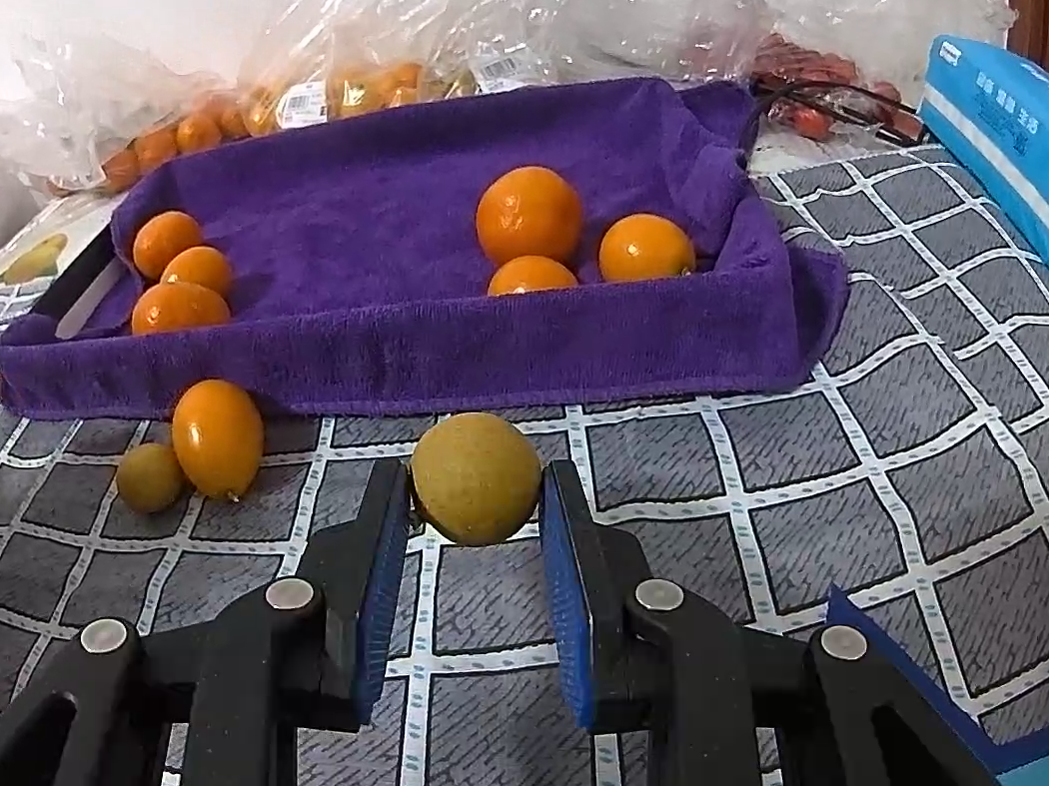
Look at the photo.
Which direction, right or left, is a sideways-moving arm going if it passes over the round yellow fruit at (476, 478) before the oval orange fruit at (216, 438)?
left
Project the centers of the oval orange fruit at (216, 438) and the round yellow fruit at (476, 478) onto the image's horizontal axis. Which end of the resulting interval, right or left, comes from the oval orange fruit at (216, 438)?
left
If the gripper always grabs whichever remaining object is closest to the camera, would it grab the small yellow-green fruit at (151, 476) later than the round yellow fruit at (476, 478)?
yes
